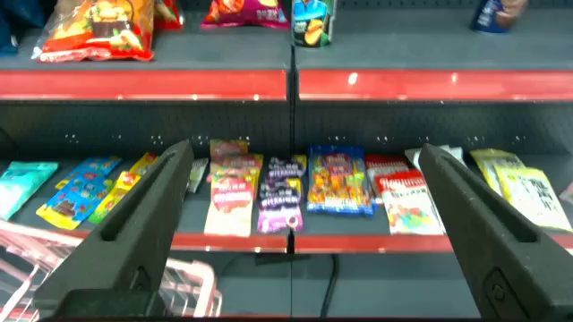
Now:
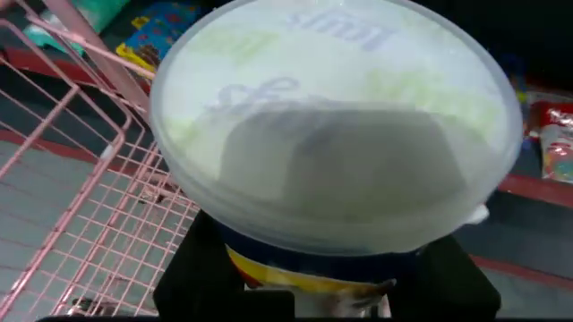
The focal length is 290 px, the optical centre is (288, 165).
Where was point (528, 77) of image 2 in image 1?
[369, 158]
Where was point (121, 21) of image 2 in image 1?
[48, 185]
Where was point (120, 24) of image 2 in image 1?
[47, 188]
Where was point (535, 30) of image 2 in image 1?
[356, 128]
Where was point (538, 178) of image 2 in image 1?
[386, 233]
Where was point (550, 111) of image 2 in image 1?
[381, 180]
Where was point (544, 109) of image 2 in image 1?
[378, 180]
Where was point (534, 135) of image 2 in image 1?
[378, 200]
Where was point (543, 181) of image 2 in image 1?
[390, 235]
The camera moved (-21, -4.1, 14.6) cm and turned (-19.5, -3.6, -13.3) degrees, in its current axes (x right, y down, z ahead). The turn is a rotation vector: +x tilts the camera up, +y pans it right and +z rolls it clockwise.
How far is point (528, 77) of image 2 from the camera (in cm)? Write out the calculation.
Match in image 1: (369, 158)
Lens distortion: small
Without the rotation = (369, 158) rotated by (19.5, 3.6, 13.3) degrees = (406, 78)
Parallax in x = 406 - 528 = -122 px
Pixels from centre = 406 - 288 = 118 px
Depth = (focal length · move right - pixels from centre · move ahead) / parallax = (290 · (-21) - 118 · 14.6) / (-122) = (-6090 - 1722.8) / (-122) = -7812.8 / (-122) = 64.0 cm
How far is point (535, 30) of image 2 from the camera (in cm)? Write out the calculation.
Match in image 1: (356, 128)
Lens distortion: small
Without the rotation = (356, 128) rotated by (19.5, 3.6, 13.3) degrees = (403, 40)
Parallax in x = 403 - 535 = -132 px
Pixels from centre = 403 - 288 = 115 px
Depth = (focal length · move right - pixels from centre · move ahead) / parallax = (290 · (-21) - 115 · 14.6) / (-132) = (-6090 - 1679) / (-132) = -7769 / (-132) = 58.9 cm
